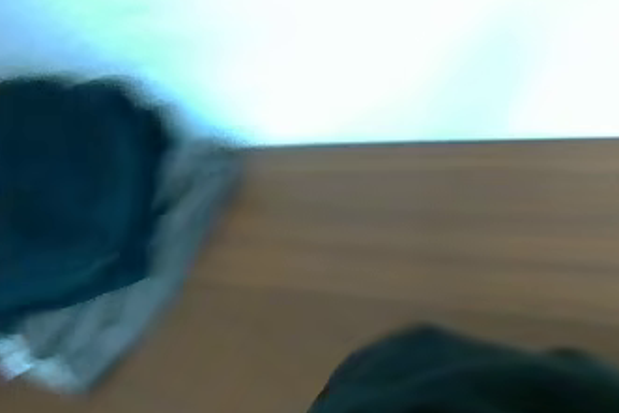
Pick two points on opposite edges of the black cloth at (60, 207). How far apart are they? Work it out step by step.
Actual span ≈ 22.1 cm
Edge pixels: (42, 308), (84, 82)
Span in the image = √((84 − 42)² + (308 − 82)²) = 230 px
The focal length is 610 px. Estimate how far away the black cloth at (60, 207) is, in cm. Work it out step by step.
Depth = focal length × actual span ÷ span in the image = 610 × 22.1 ÷ 230 = 58.6 cm
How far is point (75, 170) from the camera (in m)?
0.579
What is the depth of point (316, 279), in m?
0.496
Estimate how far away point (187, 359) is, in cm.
51.4
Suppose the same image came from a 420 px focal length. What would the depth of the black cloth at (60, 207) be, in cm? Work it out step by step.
Depth = focal length × actual span ÷ span in the image = 420 × 22.1 ÷ 230 = 40.4 cm
